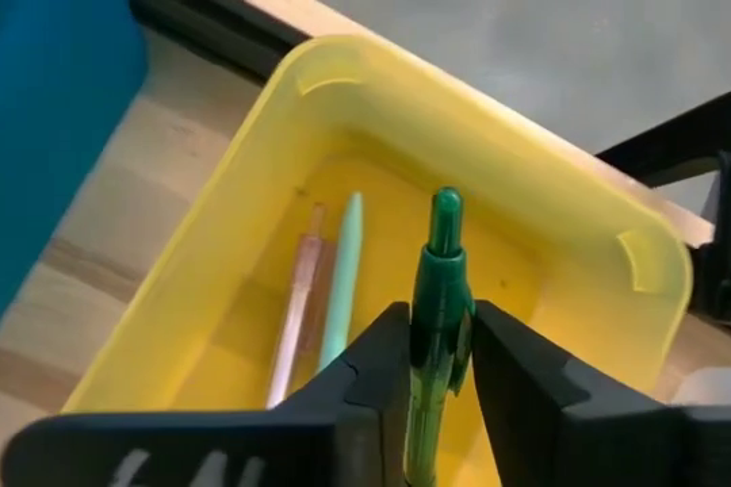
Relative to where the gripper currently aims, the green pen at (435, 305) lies 0.004 metres left and 0.012 metres up.
